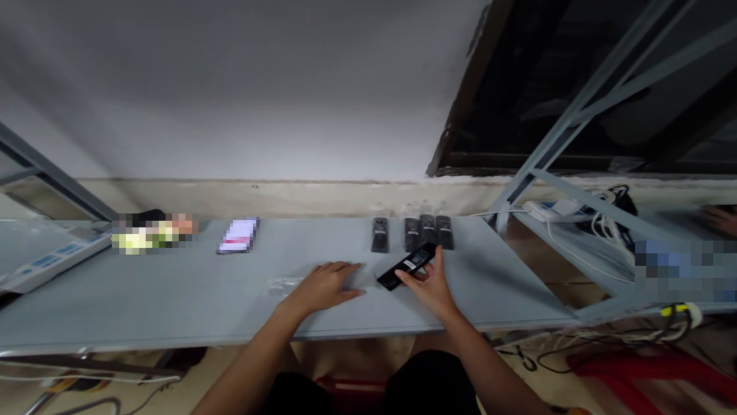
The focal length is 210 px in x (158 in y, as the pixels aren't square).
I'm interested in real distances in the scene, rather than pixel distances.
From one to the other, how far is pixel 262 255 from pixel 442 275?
42.4 cm

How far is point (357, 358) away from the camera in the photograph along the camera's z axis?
0.878 m

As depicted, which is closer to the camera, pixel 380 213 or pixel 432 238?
pixel 432 238

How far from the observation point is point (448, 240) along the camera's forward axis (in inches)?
23.17

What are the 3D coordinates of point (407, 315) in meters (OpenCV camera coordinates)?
(0.076, 0.281, 0.412)

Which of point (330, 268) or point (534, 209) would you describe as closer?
point (330, 268)

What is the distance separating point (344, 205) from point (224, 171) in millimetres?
383

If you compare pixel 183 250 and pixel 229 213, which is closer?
pixel 183 250

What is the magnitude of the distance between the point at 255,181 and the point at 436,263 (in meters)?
0.576

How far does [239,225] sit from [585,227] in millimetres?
971

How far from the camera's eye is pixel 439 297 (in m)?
0.384

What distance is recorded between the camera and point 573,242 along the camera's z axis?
561mm

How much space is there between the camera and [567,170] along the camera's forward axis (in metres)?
0.703

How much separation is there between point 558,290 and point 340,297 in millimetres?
1852

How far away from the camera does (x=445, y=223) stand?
0.653m

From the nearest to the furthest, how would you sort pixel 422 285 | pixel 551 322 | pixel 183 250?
pixel 422 285 < pixel 551 322 < pixel 183 250

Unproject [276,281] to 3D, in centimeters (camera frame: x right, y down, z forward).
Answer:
(-19.9, 21.1, 44.0)

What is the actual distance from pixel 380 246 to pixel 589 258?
18.78 inches

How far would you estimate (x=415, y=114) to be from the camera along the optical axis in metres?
0.526

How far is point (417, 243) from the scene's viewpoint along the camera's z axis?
22.15 inches

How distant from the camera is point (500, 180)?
2.277 feet

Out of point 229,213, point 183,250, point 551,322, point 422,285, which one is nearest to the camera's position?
point 422,285

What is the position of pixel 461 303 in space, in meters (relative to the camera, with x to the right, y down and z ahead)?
(0.191, 0.263, 0.437)
